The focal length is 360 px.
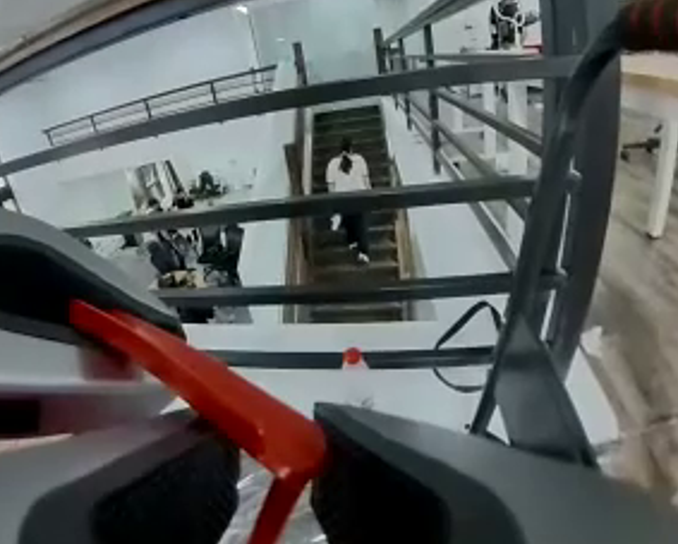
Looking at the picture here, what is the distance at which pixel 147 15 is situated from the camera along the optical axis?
0.42 meters

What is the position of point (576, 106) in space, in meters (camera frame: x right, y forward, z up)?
(0.233, 0.301, 0.149)

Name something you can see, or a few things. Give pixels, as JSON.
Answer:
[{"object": "red handle", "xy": [216, 394]}]

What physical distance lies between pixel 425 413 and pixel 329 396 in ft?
0.74

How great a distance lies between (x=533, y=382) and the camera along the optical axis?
380 mm

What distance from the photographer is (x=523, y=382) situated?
405 mm

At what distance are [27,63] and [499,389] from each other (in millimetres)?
959

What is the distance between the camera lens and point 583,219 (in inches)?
21.73

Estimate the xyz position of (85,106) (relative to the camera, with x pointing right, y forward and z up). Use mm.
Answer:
(-5354, 5947, 3490)

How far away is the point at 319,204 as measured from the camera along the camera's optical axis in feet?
1.99

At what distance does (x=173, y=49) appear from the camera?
18.291 ft

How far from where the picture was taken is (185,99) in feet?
20.31

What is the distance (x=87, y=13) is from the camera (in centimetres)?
40.8

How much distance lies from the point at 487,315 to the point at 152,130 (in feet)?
3.20

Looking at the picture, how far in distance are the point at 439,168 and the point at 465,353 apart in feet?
5.16
